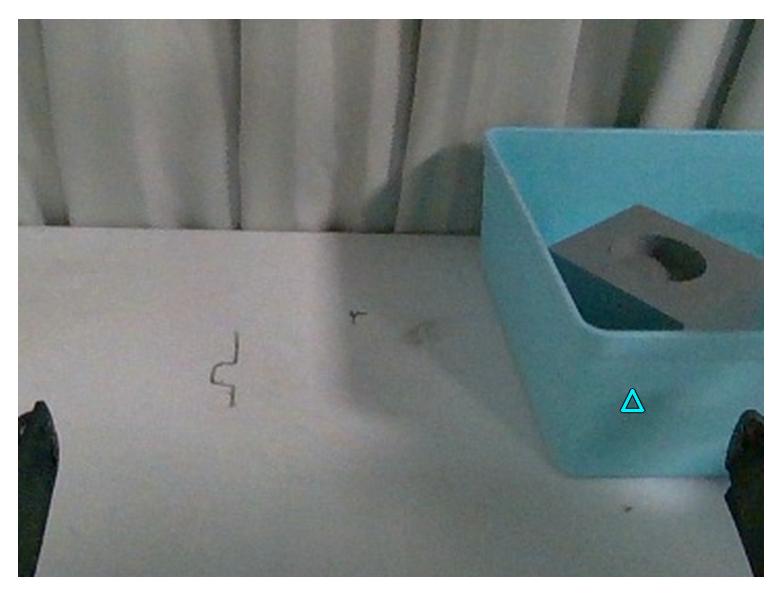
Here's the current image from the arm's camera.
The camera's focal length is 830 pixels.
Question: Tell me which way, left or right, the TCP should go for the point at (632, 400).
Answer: right

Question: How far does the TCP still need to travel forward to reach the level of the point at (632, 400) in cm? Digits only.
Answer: 22.9

